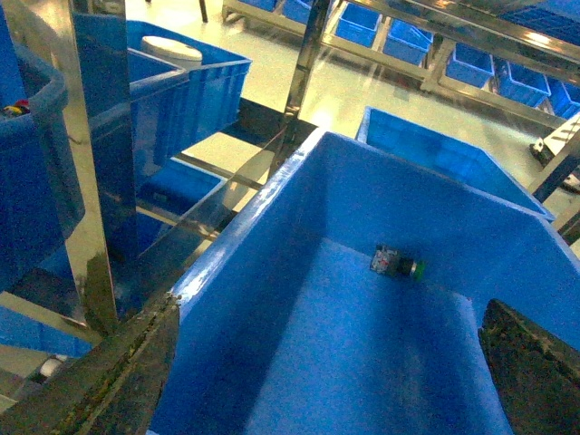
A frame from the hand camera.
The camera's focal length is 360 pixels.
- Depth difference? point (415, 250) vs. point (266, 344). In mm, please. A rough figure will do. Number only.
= 177
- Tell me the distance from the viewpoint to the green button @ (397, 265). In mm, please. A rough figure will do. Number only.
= 570
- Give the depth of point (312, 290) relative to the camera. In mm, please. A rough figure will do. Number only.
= 495
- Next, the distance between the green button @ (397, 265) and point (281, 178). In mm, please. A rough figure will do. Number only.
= 290
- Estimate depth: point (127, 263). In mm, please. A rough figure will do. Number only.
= 321
